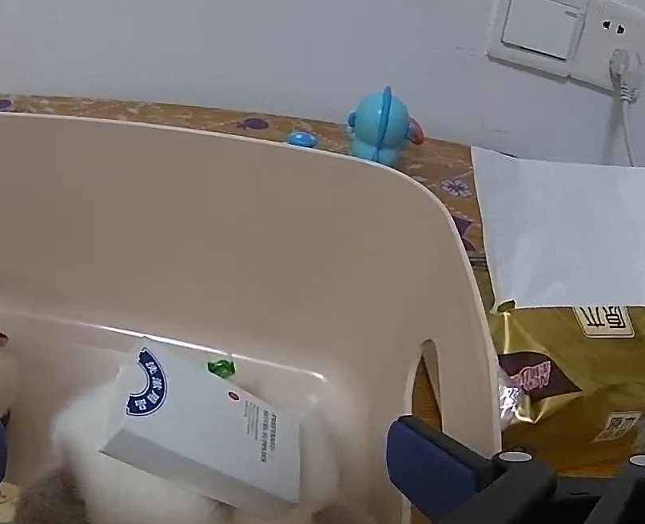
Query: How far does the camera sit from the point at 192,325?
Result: It's roughly 28.9 cm from the lens.
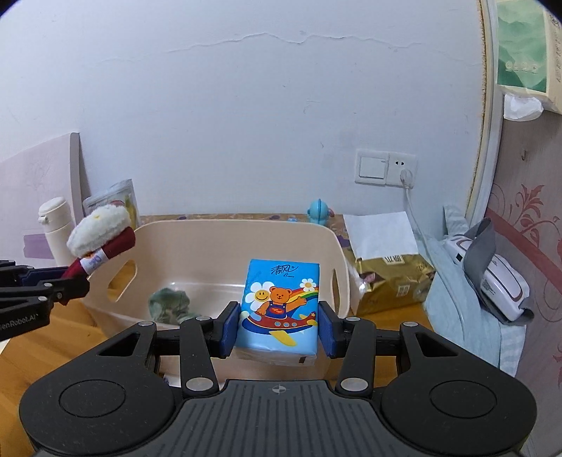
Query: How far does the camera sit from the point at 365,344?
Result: It's roughly 7.8 cm from the lens.
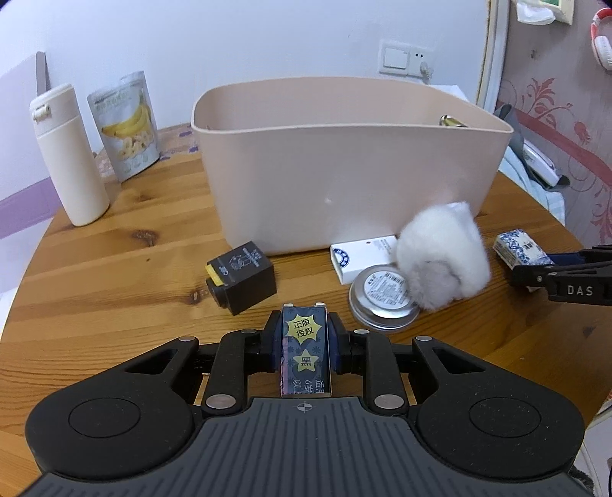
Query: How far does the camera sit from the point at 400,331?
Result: It's roughly 18.9 cm from the lens.
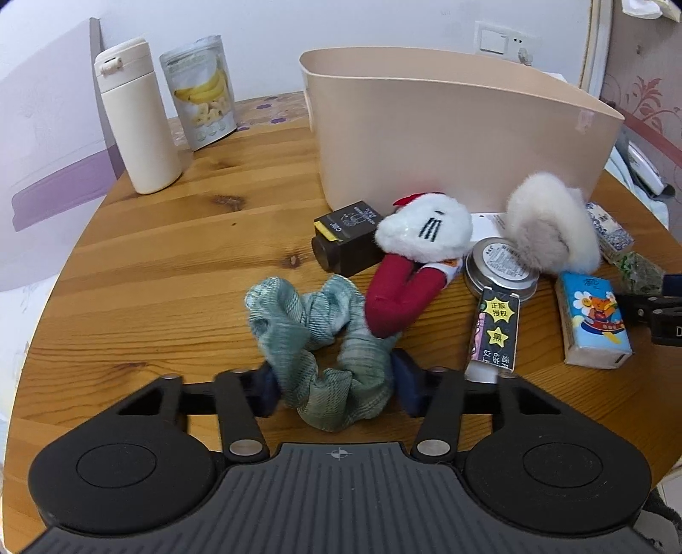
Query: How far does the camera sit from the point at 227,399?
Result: It's roughly 8.2 cm from the lens.
